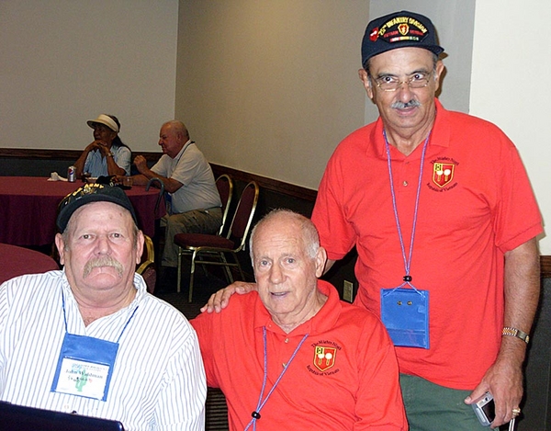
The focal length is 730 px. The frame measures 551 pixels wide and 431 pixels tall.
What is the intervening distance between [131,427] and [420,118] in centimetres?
111

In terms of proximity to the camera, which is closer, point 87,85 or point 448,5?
point 448,5

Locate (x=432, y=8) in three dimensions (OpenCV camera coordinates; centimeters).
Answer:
(67, -88, 310)

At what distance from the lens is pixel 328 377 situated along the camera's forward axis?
1888mm

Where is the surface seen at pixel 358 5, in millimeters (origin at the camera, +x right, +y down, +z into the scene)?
(535, -1353, 4676)

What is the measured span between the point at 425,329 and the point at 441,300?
9cm

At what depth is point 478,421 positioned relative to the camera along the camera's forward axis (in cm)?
199

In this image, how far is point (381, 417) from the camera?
1801 mm

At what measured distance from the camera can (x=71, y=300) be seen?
6.07 feet

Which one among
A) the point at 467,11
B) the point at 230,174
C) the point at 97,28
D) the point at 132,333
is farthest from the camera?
the point at 97,28

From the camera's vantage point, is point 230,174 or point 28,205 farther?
point 230,174

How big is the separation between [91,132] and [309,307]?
24.5 feet

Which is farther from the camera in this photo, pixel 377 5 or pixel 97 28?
pixel 97 28

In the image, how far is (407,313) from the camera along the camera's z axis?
6.64 feet

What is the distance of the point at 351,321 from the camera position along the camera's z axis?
1.94 meters

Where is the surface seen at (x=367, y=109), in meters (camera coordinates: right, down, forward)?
(0.47, -0.53, 3.66)

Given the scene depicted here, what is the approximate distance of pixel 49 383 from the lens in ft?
5.74

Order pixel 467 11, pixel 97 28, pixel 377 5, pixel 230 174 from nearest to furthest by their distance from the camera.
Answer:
1. pixel 467 11
2. pixel 377 5
3. pixel 230 174
4. pixel 97 28

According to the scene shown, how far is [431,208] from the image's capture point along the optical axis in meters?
2.03

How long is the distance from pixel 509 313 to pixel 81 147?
764cm

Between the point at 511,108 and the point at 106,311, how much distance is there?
185 centimetres

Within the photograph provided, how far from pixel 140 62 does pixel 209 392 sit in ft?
18.8

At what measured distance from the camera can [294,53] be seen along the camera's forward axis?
18.8 ft
